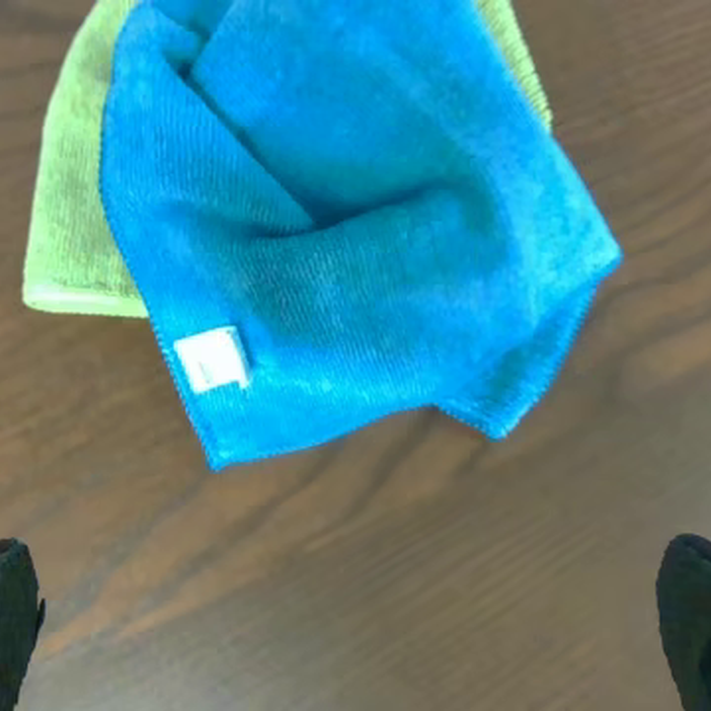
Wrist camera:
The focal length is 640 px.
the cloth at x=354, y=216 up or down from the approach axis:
up
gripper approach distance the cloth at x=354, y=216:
156 mm
